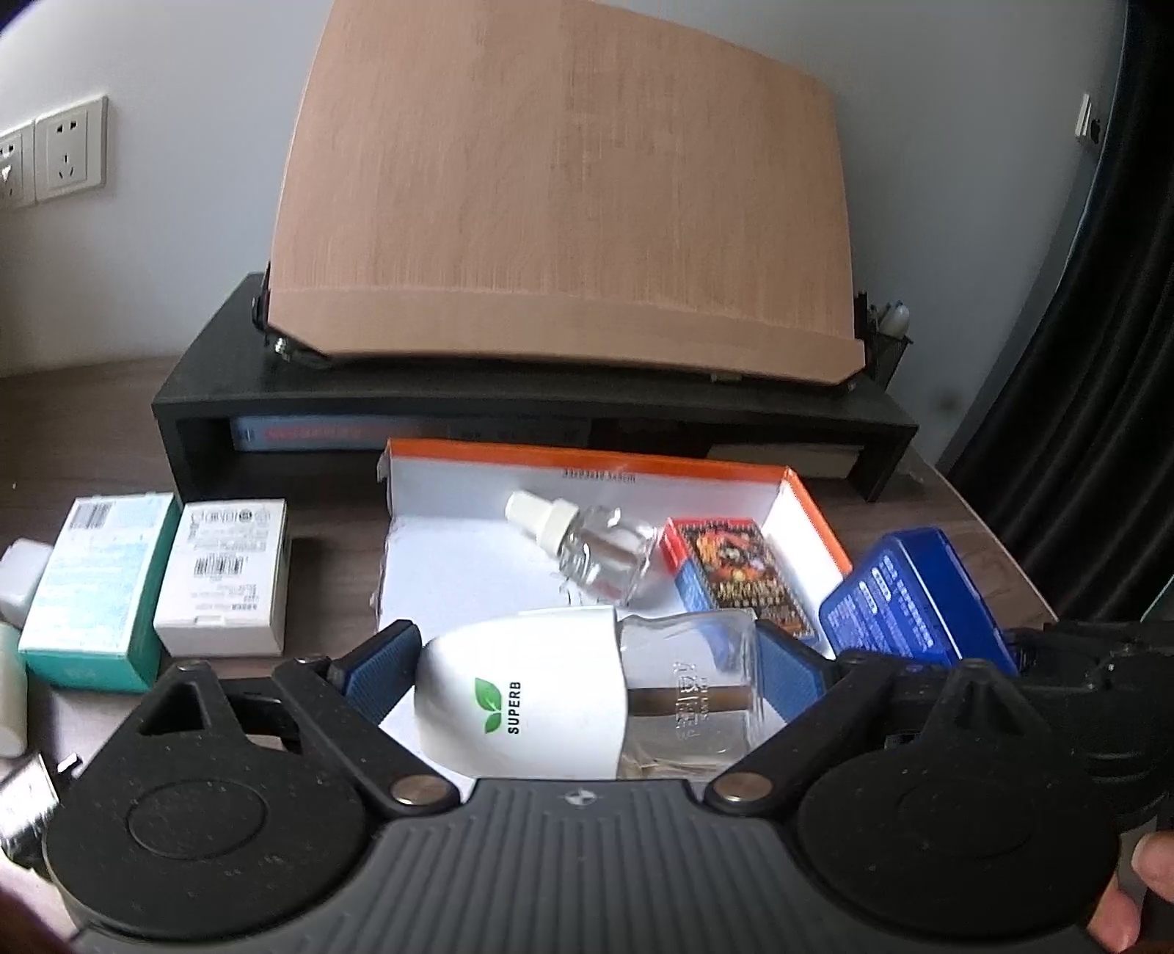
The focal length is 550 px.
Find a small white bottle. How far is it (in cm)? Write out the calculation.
Location: (601, 551)
Endpoints: (507, 502), (644, 572)
Apparent size = sqrt((644 - 507)^2 + (572 - 502)^2) = 154 px
Actual size ≈ 7.6 cm
Distance = focal length * actual size / apparent size = 550 * 7.6 / 154 = 27.1 cm
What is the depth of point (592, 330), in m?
0.275
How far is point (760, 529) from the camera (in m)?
0.300
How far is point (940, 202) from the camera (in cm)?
44.4
